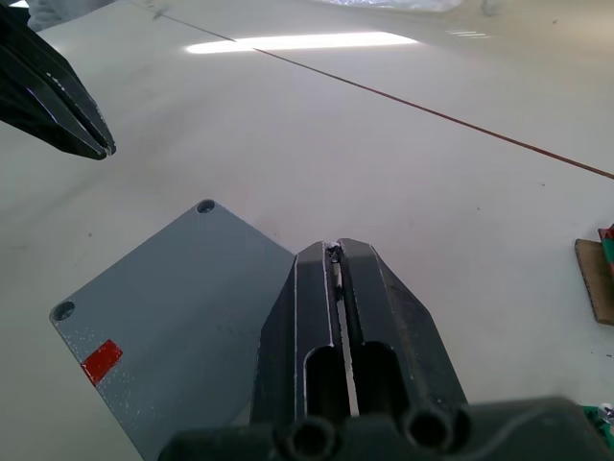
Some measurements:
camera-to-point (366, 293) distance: 72 mm
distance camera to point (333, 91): 285 mm
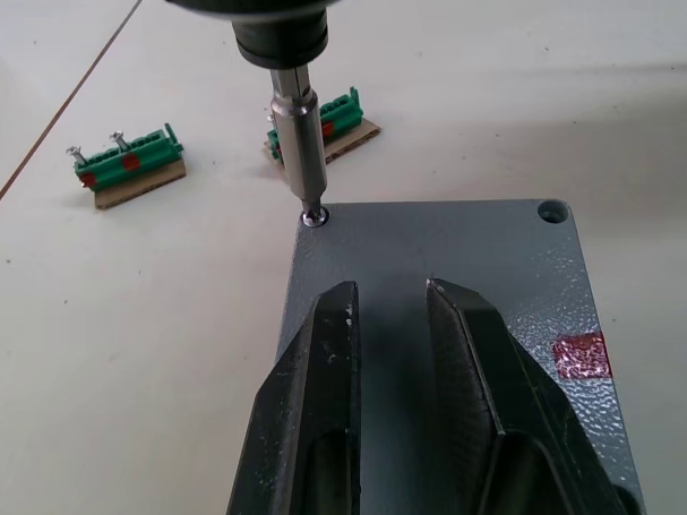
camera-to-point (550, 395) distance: 64 mm
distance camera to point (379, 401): 91 mm
